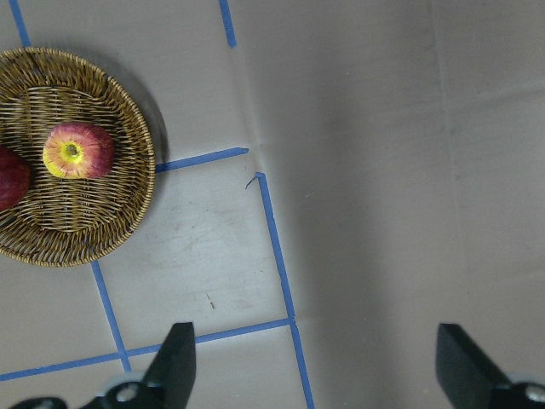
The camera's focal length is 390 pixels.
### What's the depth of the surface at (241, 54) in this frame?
That's 472 mm.

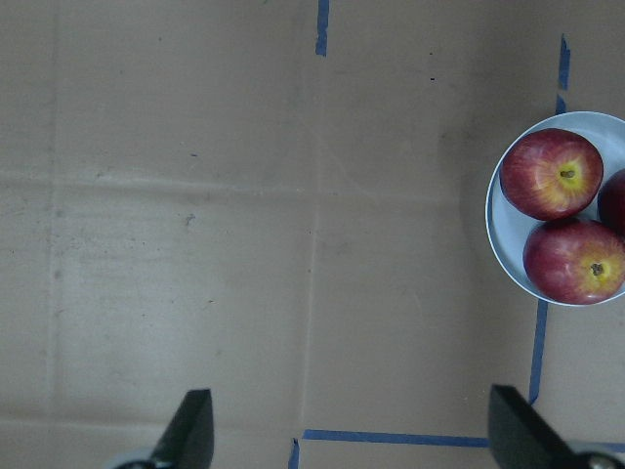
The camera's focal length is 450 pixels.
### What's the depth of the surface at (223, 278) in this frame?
That's 439 mm.

